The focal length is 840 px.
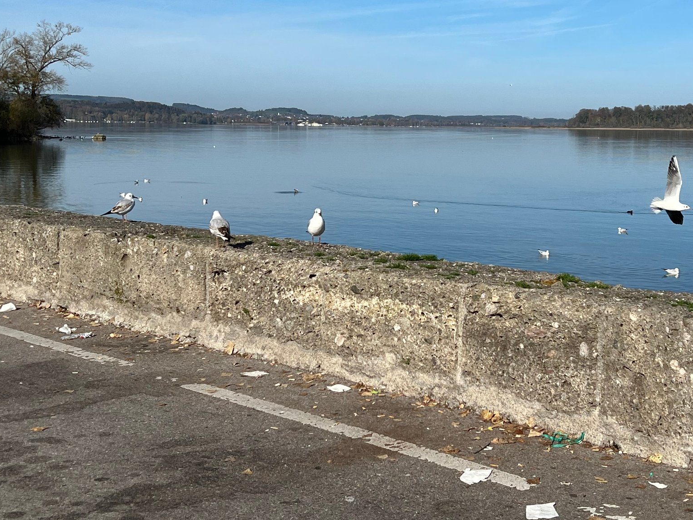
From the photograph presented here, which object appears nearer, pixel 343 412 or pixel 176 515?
pixel 176 515

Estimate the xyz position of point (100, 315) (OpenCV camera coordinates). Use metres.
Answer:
(-2.19, 0.50, 7.63)

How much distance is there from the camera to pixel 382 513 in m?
3.92

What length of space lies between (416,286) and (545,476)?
1616 mm

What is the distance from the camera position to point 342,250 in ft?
22.6

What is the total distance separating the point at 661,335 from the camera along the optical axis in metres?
4.43

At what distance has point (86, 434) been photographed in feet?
16.1

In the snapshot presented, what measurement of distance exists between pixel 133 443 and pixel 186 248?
2423 millimetres

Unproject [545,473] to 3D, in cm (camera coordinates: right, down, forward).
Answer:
(104, 111, 435)

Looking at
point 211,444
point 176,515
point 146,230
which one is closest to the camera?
point 176,515

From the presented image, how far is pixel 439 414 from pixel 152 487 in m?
1.88

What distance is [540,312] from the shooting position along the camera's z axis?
16.1 ft

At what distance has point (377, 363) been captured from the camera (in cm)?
574

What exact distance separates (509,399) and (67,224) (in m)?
4.80

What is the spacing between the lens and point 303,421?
5.13 meters

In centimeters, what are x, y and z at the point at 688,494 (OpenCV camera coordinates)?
(169, 116, 408)

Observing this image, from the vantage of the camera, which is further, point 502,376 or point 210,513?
point 502,376

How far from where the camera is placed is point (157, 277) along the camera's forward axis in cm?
714

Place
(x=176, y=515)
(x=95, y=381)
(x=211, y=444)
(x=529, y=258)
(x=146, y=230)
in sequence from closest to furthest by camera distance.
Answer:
(x=176, y=515) < (x=211, y=444) < (x=95, y=381) < (x=146, y=230) < (x=529, y=258)

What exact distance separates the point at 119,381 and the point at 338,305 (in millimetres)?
1605

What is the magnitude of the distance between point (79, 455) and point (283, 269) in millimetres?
2166

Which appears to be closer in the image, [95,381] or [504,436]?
[504,436]

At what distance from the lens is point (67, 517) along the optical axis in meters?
3.88
